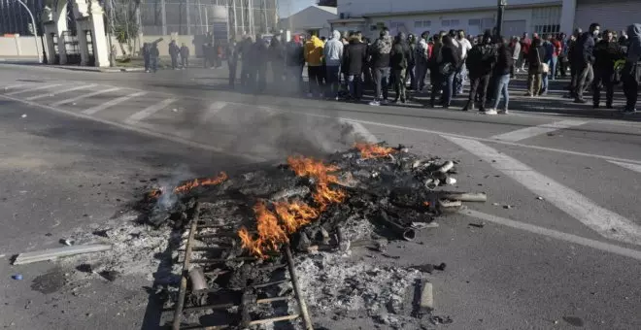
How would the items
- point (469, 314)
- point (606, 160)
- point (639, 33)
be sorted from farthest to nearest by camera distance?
point (639, 33) → point (606, 160) → point (469, 314)

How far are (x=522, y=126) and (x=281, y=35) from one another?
8.65m

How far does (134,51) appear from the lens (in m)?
48.2

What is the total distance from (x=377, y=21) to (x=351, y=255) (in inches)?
1476

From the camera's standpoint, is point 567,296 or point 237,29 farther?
point 237,29

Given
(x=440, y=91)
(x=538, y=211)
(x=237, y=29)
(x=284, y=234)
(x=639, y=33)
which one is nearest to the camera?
(x=284, y=234)

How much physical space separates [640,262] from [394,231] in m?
2.00

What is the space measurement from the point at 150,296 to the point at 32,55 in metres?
63.8

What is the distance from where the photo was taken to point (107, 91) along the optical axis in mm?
17609

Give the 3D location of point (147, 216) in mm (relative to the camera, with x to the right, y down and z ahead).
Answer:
(-1810, 543, 5023)

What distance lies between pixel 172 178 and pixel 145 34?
50153 mm

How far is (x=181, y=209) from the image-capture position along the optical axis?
501cm

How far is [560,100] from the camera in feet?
42.3

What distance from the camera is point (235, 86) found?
1830cm

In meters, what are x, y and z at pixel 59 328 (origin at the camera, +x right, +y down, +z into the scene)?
(-1.72, 1.08, 3.18)

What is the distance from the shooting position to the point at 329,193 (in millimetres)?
5109

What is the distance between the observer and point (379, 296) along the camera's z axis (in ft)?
11.3

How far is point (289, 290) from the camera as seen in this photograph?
3521 mm

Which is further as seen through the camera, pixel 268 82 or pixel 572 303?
pixel 268 82

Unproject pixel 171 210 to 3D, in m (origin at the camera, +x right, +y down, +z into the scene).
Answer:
(-1.56, 0.47, 5.02)

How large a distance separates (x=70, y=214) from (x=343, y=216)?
9.91 ft

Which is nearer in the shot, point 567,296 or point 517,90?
point 567,296

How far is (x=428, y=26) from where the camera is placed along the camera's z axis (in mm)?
35375
